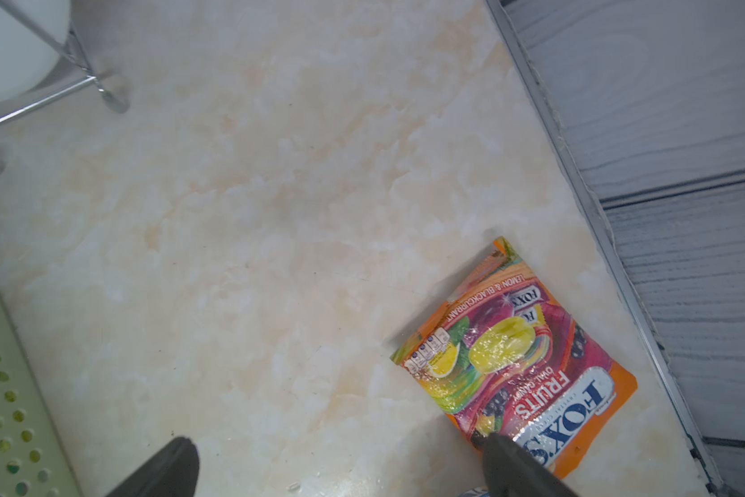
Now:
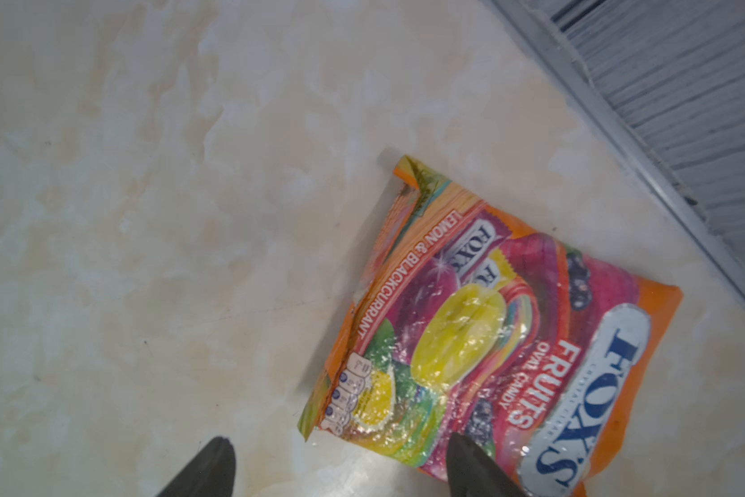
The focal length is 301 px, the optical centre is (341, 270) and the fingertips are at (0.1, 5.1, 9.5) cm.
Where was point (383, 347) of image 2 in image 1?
[459, 331]
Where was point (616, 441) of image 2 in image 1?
[574, 462]
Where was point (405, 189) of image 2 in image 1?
[495, 253]
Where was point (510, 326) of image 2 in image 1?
[533, 349]
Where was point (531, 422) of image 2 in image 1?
[528, 416]
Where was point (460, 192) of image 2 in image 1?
[527, 267]
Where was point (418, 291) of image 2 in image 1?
[489, 309]
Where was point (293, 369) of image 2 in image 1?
[391, 328]
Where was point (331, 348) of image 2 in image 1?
[424, 322]
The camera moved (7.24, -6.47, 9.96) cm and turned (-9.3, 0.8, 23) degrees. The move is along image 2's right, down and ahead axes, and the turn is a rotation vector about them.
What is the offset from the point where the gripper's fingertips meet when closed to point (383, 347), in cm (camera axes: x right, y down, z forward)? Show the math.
Match in image 1: (459, 331)
Lens distortion: small
Corrected for the turn = (459, 331) rotated by (9.3, -0.8, -23) degrees = (458, 233)
Parallax in y = 233 - 347 = -114 px
Pixels from centre = 233 - 270 = -37 px
Depth = (focal length * move down - pixels from centre * move ahead) / parallax = (301 * (-6.47) - (-37) * 9.96) / (-114) = (-1947.47 - (-368.52)) / (-114) = -1578.95 / (-114) = 13.9 cm
Right of the camera ~ 1.9 cm
Down from the camera ~ 3.3 cm
From the fingertips = (right, down, depth) - fingertips = (1.9, 3.3, 13.9) - (0.1, 5.1, 9.5) = (1.8, -1.8, 4.4) cm
Is that point where the fingertips would close? no
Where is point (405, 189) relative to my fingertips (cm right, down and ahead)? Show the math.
Match in image 1: (495, 253)
Lens distortion: small
Corrected for the turn = (495, 253) rotated by (9.3, -0.8, -23) degrees = (466, 144)
Parallax in x = 466 - 405 = 61 px
Pixels from centre = 466 - 341 = 125 px
Depth = (focal length * move right - pixels from centre * move ahead) / parallax = (301 * 7.24 - 125 * 9.96) / 61 = (2179.24 - 1245) / 61 = 934.24 / 61 = 15.3 cm
Right of the camera ~ 3.2 cm
Down from the camera ~ -3.9 cm
From the fingertips = (right, down, depth) - fingertips = (3.2, -3.9, 15.3) - (0.1, 5.1, 9.5) = (3.1, -9.0, 5.8) cm
Is that point where the fingertips would close? no
